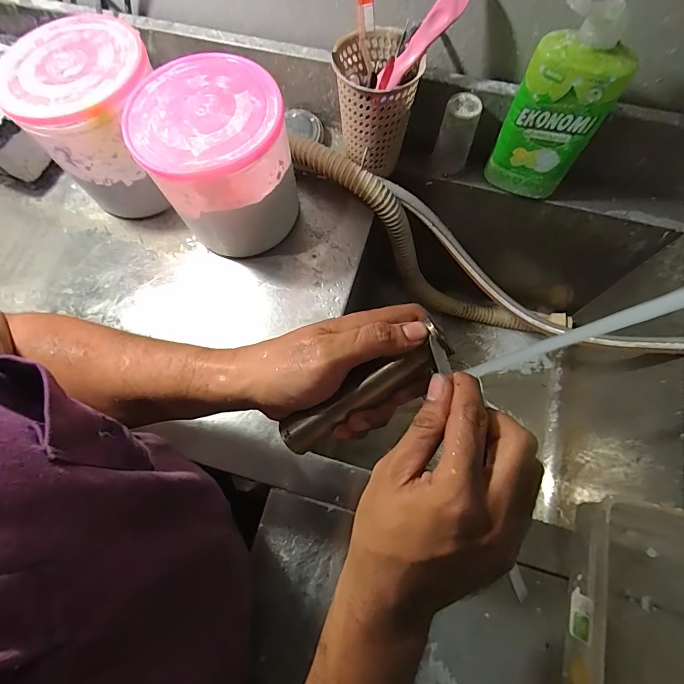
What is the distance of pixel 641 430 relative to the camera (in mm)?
501

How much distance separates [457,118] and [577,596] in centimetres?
51.6

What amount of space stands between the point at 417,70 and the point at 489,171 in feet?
0.528

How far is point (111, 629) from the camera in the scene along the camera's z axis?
183mm

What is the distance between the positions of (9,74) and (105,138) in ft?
0.424

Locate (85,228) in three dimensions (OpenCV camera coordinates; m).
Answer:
(-0.355, -0.157, 0.550)

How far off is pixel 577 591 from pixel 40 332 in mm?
517

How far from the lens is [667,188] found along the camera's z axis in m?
0.523

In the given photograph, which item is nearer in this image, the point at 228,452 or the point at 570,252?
the point at 228,452

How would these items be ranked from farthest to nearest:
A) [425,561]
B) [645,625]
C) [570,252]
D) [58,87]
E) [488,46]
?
[570,252]
[488,46]
[58,87]
[645,625]
[425,561]

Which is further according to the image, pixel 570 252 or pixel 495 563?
pixel 570 252

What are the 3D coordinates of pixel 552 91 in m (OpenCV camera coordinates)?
(0.216, -0.256, 0.406)

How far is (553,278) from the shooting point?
0.763 meters

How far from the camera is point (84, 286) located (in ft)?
1.709

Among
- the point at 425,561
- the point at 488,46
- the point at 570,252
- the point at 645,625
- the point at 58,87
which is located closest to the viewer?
the point at 425,561

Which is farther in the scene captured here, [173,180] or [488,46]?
[488,46]

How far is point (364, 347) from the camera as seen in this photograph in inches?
9.19

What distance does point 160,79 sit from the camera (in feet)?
1.371

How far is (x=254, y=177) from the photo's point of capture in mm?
398

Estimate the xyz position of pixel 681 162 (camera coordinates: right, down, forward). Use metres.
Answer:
(0.418, -0.221, 0.488)

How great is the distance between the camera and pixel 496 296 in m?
0.607

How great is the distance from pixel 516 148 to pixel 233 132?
1.097ft

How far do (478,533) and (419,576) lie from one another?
0.038 m
